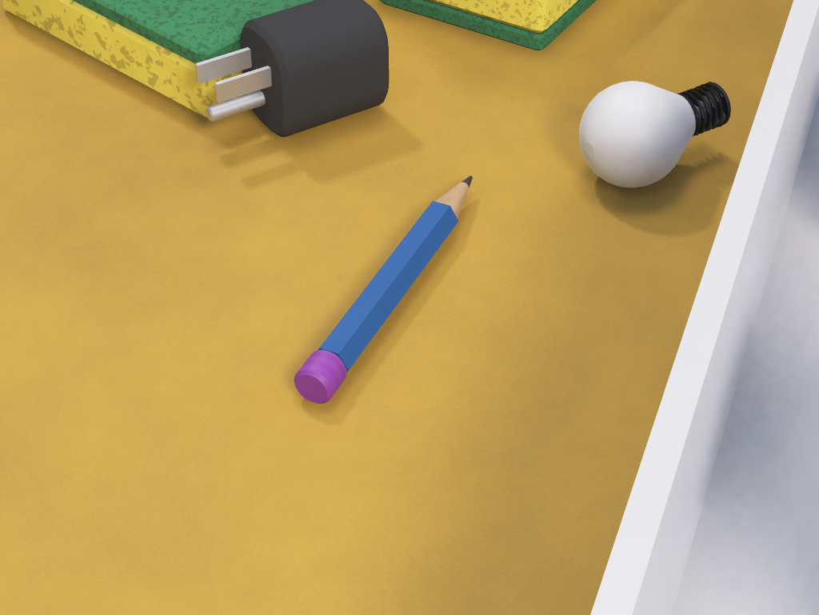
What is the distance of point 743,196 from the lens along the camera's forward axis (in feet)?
1.218

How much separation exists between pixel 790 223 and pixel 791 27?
7.5cm

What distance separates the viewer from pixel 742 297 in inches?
15.11

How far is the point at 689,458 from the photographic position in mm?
329

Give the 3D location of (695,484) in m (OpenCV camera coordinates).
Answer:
(0.061, 0.038, 0.361)

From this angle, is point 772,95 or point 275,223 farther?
point 275,223

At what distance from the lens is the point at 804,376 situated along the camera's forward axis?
0.434 metres

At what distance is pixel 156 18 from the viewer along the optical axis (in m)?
0.531

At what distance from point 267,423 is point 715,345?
133 mm

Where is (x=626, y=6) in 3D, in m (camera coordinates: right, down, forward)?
(0.075, -0.104, 0.588)

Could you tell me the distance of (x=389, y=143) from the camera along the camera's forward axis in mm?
522

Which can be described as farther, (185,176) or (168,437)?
(185,176)

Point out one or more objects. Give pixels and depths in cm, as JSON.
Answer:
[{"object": "bulb", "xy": [646, 129], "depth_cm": 48.2}]

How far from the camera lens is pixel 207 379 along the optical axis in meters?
0.438

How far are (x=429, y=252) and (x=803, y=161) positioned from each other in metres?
0.123

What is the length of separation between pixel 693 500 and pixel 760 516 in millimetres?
39

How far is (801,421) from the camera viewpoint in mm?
421

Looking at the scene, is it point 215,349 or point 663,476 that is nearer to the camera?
point 663,476
